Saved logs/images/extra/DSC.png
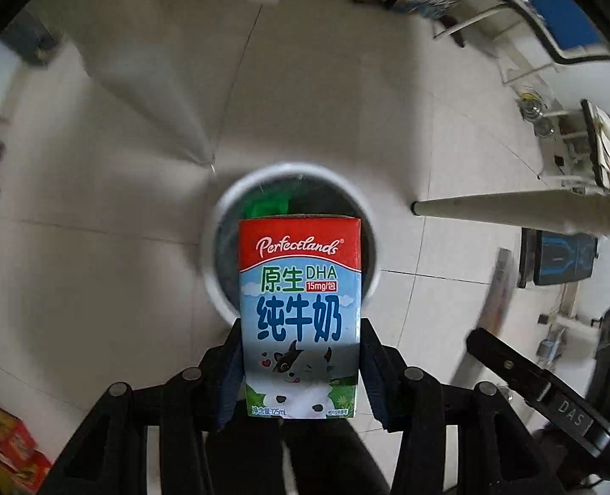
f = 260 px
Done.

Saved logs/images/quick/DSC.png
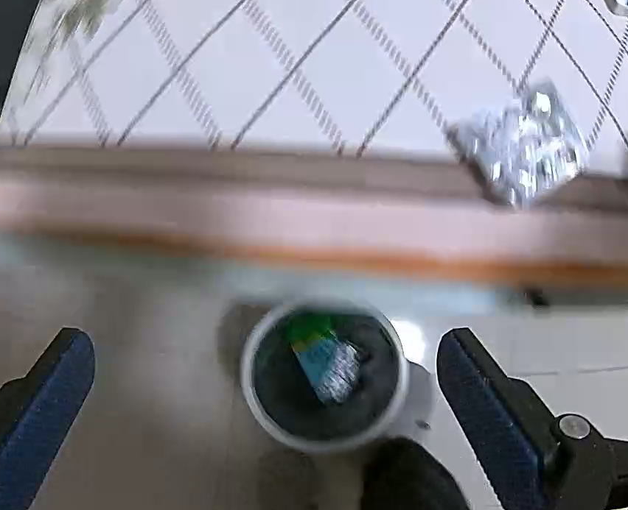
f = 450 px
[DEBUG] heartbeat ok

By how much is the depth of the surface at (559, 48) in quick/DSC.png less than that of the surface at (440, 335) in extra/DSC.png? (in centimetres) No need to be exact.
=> 25
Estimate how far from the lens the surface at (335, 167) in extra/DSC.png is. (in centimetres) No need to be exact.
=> 44
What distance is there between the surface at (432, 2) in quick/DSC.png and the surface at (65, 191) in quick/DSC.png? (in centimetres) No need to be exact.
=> 29
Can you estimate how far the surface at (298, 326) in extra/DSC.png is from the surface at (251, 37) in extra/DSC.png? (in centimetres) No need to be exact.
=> 52
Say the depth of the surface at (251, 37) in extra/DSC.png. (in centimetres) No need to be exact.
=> 37
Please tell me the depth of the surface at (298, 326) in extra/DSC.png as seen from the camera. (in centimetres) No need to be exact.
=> 10
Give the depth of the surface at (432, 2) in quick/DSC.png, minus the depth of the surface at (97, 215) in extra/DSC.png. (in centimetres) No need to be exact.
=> -5
